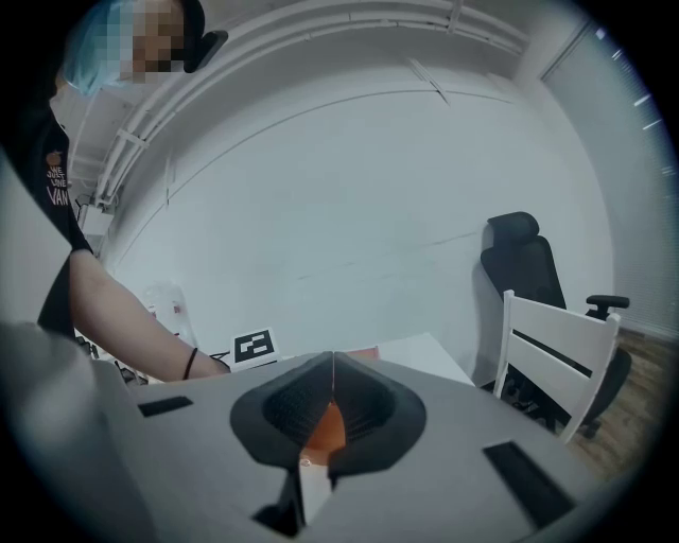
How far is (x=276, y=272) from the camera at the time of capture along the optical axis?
85.6cm

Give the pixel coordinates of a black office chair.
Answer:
[520,266]

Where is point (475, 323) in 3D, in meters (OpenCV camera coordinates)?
(0.759, 0.292, 0.705)

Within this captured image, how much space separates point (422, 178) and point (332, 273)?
693 mm

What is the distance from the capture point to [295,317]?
851 millimetres

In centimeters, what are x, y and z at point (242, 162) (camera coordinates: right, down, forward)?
(-65.3, -73.8, 87.0)

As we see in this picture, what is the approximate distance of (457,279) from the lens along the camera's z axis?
717mm

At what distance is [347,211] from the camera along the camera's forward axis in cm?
78.6

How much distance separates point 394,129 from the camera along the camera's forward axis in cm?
72.5

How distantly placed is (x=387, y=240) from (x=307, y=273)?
44.4cm

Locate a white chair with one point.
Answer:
[551,349]

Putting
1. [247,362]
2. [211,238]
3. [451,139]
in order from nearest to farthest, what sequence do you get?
[247,362] < [451,139] < [211,238]

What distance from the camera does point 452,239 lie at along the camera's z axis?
713mm

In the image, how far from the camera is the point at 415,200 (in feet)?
2.406

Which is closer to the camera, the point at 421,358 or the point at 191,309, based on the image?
the point at 421,358

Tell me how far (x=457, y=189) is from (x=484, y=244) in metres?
0.330

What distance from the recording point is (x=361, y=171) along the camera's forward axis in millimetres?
766

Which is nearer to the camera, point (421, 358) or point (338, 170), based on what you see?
point (421, 358)

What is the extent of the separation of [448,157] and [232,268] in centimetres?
144.4
